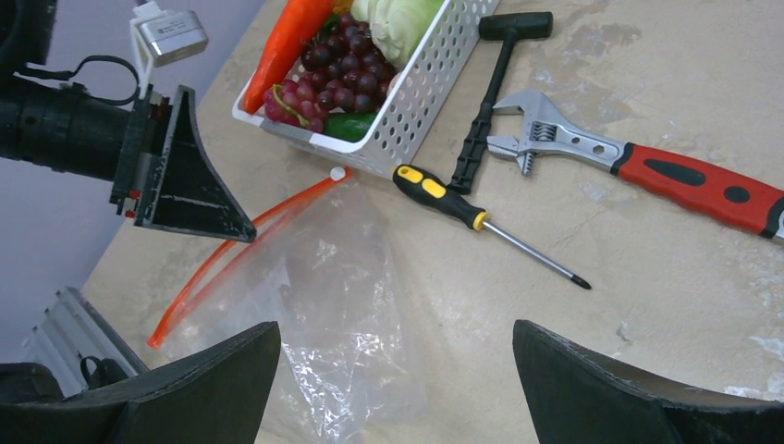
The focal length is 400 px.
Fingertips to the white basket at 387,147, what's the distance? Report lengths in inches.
9.9 inches

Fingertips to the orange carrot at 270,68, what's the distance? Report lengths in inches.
14.7 inches

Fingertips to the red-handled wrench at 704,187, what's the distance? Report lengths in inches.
10.3 inches

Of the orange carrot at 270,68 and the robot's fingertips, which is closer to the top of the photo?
the orange carrot at 270,68

